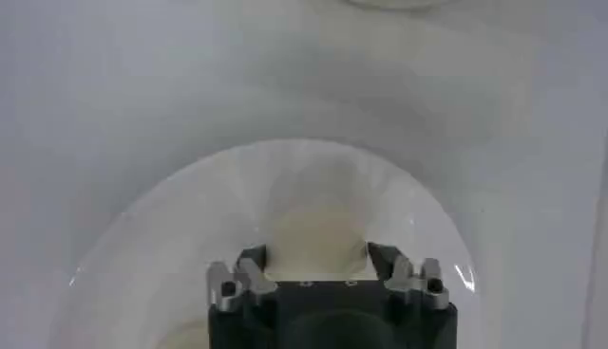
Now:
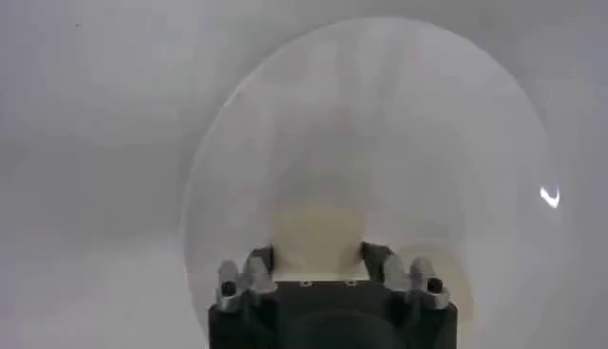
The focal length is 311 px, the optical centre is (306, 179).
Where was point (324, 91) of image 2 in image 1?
[233, 207]
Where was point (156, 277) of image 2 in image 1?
out of view
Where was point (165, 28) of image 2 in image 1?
[63, 130]
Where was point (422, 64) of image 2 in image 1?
[343, 182]
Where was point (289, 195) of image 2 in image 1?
[186, 313]
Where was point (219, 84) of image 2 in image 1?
[119, 192]
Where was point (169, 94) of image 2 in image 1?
[60, 201]
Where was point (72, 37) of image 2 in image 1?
out of view
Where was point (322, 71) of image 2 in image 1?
[231, 187]
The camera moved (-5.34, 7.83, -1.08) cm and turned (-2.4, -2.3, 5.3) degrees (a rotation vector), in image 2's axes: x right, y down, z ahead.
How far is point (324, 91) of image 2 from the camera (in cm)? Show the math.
Same point in image 1: (233, 207)
Lens distortion: small
Corrected for the turn = (233, 207) rotated by (2.4, 2.3, -5.3) degrees = (249, 200)
Parallax in y = 200 - 91 = 109 px
Pixels from centre = 200 - 179 = 21 px
Depth = (focal length * move down - pixels from centre * move ahead) / parallax = (311 * 7.83 - 21 * (-1.08)) / 109 = (2435.13 - (-22.68)) / 109 = 2457.81 / 109 = 22.5 cm
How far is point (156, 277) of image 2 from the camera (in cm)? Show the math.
Same point in image 1: out of view, so can't triangulate
Estimated depth: about 21.4 cm
